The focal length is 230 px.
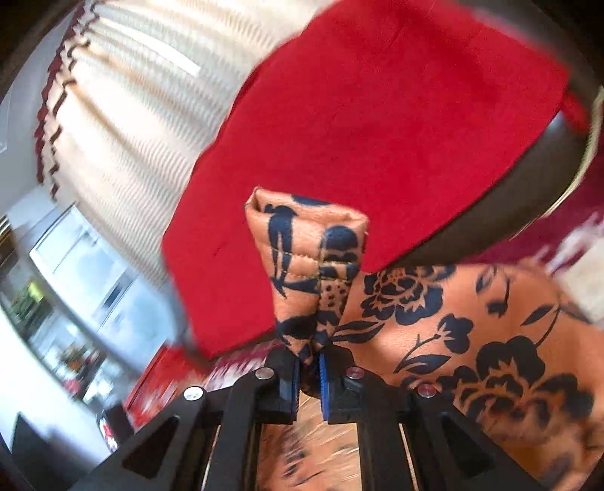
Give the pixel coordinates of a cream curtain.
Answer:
(125, 94)

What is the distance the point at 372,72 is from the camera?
0.836 ft

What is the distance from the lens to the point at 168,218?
1.05 m

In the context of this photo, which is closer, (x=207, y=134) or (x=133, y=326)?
(x=207, y=134)

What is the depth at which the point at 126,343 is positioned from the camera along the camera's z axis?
1.06 m

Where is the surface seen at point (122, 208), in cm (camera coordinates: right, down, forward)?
(-109.7, -33.6, 105.6)

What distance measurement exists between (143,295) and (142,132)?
100.9 centimetres

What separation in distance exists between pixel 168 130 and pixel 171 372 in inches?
38.14

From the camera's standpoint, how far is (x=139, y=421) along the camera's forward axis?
473 millimetres

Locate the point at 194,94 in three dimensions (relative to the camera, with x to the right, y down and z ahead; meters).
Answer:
(-0.427, -0.660, 0.652)

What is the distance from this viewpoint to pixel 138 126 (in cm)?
75.3

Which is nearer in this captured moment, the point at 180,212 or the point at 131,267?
the point at 180,212

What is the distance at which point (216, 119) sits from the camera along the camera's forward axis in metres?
0.72

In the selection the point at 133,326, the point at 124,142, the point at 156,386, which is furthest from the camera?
the point at 133,326

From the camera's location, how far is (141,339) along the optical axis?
1.14 meters

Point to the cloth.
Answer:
[472, 340]

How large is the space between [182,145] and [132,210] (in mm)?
570

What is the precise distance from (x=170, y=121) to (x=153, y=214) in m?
0.52

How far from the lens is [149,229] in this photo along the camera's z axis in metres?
1.12
